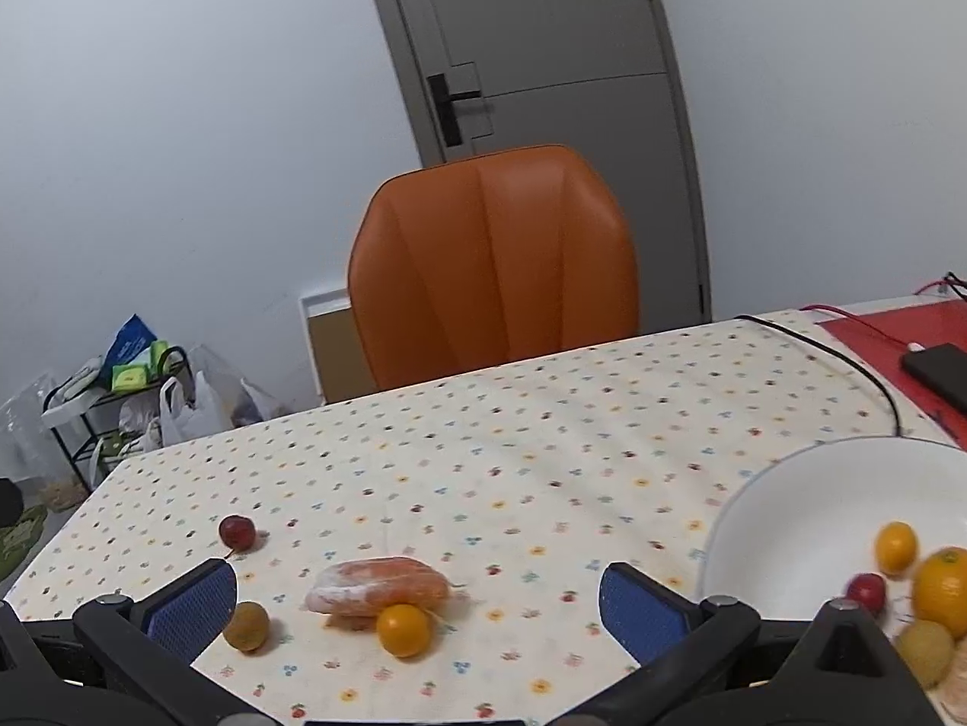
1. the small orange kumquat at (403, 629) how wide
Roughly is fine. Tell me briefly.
Just about 1 inch.
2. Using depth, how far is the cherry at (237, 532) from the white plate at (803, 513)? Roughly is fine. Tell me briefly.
Looks like 13 inches.
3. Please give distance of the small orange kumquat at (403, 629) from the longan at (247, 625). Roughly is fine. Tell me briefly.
It comes to 3 inches.
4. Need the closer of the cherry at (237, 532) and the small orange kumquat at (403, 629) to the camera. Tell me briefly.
Closer: the small orange kumquat
